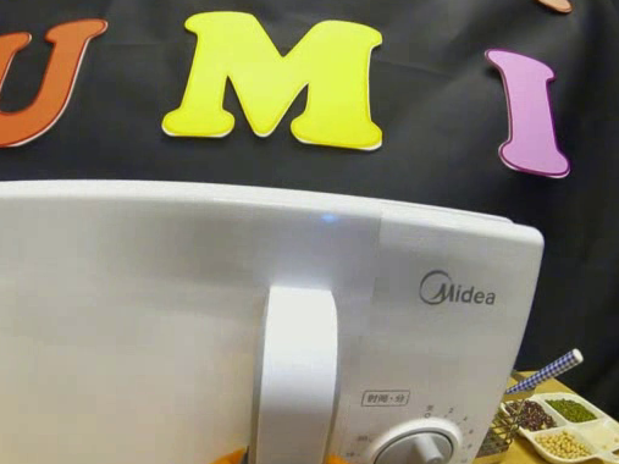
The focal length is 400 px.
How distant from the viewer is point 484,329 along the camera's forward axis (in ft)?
0.40

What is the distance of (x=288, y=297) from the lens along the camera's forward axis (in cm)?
11.0

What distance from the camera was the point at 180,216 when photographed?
110mm

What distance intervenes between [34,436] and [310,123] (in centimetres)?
56.0

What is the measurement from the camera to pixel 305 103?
581mm

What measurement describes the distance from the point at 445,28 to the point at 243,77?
0.38 m

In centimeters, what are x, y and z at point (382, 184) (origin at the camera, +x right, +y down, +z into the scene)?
(10.9, -8.2, 57.4)

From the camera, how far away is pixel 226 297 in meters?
0.11

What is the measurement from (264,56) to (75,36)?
0.34 m

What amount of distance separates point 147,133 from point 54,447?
533mm

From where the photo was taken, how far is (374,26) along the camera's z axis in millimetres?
600

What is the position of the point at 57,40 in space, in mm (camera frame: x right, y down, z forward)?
(-426, -413, 508)

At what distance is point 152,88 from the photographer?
547mm

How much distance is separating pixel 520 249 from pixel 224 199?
0.10 metres

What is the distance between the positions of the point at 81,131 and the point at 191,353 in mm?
568

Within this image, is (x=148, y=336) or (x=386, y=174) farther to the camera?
(x=386, y=174)

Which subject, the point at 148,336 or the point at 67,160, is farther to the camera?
the point at 67,160

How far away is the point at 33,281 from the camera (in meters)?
0.10

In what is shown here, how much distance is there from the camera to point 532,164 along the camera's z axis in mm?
565

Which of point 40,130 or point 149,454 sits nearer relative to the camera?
point 149,454

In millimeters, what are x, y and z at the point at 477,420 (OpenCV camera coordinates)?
(69, 81, 127)
